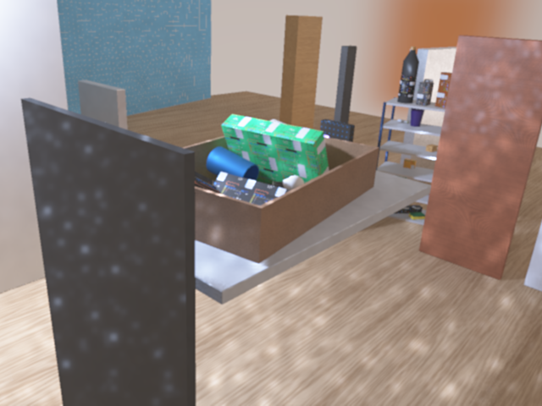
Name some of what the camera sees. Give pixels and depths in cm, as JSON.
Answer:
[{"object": "bulb", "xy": [290, 183], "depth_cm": 117.7}, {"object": "mug", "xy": [231, 164], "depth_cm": 118.4}, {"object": "box", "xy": [277, 148], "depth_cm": 127.2}]

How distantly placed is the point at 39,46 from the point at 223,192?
1.220 m

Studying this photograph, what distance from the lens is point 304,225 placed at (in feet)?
3.597

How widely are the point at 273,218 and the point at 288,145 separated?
0.329 meters

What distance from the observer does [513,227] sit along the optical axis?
2.250 metres

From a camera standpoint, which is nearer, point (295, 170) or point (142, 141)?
point (142, 141)

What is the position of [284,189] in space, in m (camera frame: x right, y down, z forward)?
(0.029, -0.029, 1.063)

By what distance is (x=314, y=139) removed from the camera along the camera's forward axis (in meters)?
1.201

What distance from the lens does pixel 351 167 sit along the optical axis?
1.253 meters

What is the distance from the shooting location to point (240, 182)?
3.659 feet

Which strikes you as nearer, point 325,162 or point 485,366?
point 325,162

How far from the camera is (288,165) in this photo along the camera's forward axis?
129.5cm

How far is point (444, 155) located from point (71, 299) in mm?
1883

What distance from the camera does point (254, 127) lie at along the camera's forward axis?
1293 mm

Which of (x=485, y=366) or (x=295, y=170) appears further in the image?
(x=485, y=366)

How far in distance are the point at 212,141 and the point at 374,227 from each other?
1709mm

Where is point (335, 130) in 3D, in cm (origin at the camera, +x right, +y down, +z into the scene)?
(34.1, -38.1, 255.5)

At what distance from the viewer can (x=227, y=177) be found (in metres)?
1.137
